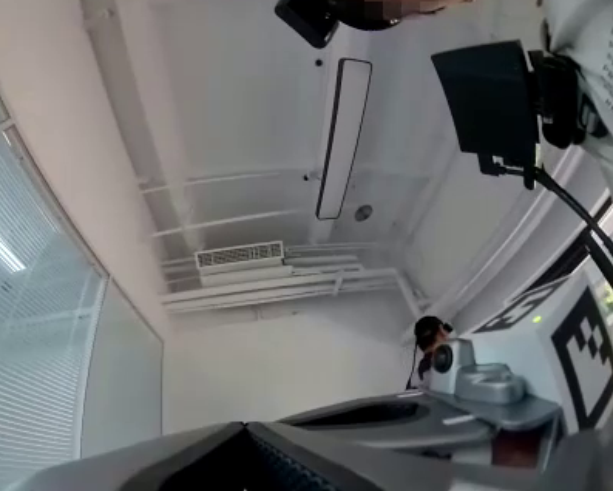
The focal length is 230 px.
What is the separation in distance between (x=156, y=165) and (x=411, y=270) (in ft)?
10.61

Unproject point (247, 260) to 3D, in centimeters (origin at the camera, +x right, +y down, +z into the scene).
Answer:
(-57.5, 13.7, 228.1)

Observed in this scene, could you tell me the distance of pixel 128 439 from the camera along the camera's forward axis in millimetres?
890

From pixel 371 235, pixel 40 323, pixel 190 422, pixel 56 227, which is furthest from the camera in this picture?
pixel 371 235

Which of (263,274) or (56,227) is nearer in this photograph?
(56,227)

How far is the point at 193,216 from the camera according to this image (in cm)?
233.5

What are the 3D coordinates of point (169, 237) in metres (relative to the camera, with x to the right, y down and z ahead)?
(-1.459, -0.146, 2.256)

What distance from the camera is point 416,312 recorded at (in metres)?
2.71

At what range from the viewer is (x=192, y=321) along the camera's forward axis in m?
2.43

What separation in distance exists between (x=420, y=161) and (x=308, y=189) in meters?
1.30

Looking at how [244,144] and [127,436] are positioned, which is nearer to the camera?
[127,436]

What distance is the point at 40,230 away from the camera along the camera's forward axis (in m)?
0.66

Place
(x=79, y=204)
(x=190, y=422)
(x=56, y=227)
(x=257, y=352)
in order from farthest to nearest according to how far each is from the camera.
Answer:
(x=257, y=352)
(x=190, y=422)
(x=79, y=204)
(x=56, y=227)

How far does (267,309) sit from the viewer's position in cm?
286.5

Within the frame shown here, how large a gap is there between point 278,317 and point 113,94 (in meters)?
2.86

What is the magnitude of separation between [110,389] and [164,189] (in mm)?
1870

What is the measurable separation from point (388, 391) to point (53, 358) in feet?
10.37

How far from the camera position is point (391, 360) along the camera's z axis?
2.80 meters

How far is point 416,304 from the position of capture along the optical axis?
275.2 cm

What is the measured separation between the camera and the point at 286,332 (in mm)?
2693

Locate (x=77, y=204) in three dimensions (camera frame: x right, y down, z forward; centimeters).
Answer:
(-128.4, -32.5, 96.7)

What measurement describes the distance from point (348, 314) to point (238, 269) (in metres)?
1.65

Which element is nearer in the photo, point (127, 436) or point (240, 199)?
point (127, 436)
